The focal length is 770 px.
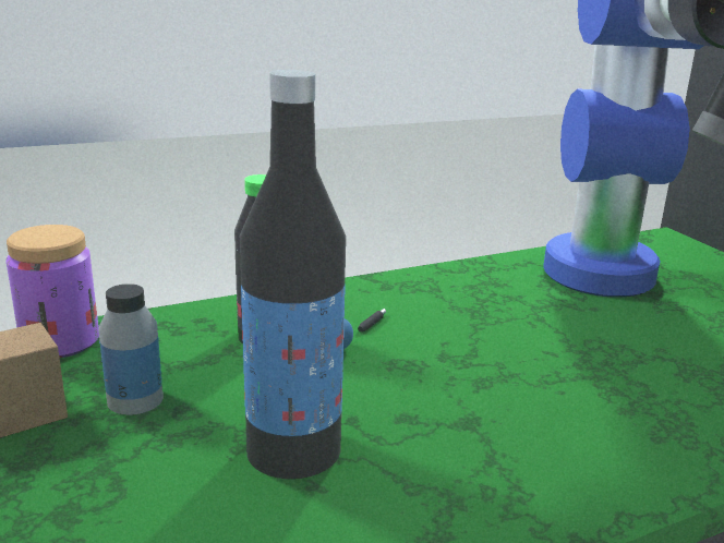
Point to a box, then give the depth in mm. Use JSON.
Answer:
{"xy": [10, 381], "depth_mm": 626}

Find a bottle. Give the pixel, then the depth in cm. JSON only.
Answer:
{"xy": [292, 298], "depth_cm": 53.7}

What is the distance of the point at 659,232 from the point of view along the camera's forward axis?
1.146 meters

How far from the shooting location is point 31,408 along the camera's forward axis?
25.36 inches

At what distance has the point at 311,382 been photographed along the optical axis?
1.860 ft

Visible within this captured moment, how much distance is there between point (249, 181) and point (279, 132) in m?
0.223

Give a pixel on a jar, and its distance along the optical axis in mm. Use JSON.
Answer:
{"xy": [53, 285], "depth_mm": 722}

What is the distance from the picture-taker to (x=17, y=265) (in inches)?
28.26

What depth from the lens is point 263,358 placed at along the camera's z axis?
0.561 metres

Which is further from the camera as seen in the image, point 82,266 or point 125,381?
point 82,266

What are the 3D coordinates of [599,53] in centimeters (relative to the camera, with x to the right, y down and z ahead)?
(27.6, -25.3, 88.2)

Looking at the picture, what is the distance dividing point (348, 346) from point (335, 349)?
22.2 cm

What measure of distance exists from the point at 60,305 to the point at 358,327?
290mm

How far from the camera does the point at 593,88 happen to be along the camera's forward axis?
2.943 ft

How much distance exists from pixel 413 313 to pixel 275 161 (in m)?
0.382

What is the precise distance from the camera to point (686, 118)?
86.7cm

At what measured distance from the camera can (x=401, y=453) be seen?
2.069 feet

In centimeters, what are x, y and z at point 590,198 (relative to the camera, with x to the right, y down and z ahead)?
(27.8, -8.8, 92.2)

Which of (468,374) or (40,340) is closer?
(40,340)
